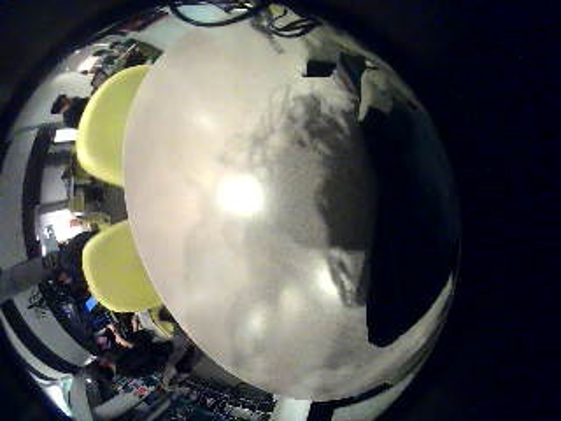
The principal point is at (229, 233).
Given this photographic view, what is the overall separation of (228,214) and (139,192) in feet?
0.389

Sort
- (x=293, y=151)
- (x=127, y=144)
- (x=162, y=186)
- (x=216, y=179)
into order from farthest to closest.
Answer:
1. (x=127, y=144)
2. (x=162, y=186)
3. (x=216, y=179)
4. (x=293, y=151)

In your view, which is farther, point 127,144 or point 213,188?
point 127,144

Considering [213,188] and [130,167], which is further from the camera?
[130,167]

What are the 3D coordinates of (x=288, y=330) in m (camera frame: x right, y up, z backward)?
(0.050, -0.081, -0.087)

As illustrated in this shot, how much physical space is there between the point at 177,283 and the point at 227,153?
13.0cm

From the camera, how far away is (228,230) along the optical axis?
0.093 m

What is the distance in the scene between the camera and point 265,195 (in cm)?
7.8

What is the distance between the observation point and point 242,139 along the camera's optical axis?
0.248 feet

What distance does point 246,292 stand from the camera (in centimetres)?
9.6

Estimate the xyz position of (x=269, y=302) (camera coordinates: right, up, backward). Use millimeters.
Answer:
(31, -52, -90)

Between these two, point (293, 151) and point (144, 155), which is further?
point (144, 155)

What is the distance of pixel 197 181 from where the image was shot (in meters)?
0.096

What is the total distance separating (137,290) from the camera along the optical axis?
0.550 metres

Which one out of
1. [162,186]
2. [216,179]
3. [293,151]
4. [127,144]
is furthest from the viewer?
[127,144]

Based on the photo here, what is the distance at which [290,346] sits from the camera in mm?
90

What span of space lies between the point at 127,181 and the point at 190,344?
1.377 metres

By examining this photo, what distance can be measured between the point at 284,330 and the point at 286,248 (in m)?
0.074

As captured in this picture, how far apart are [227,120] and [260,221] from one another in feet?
0.256

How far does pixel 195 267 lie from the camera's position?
11.4cm

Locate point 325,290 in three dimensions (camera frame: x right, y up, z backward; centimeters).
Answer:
(6.3, -3.7, -6.9)

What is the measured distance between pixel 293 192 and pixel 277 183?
0.011m

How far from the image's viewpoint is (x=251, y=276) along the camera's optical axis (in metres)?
0.092
